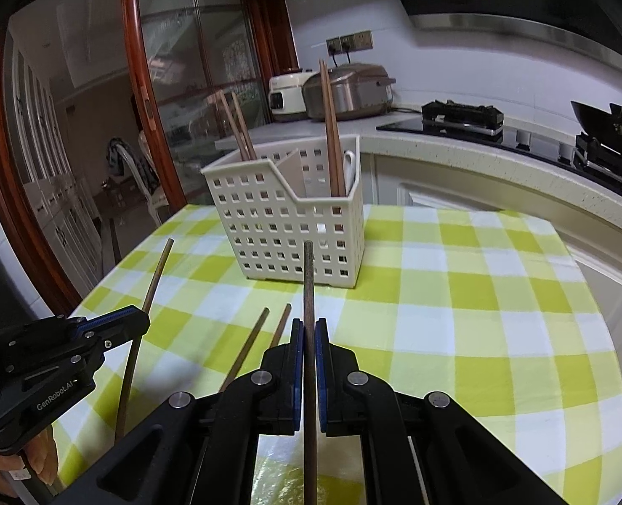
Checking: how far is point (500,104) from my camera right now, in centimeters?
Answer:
Roughly 64.1 cm.
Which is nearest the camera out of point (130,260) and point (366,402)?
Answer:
Point (366,402).
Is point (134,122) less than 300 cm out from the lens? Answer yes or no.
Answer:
No.
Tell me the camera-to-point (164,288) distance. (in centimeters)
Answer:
Roughly 34.0 cm.
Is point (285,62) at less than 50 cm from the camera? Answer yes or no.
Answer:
No.
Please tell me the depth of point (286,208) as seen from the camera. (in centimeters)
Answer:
Roughly 24.3 cm.
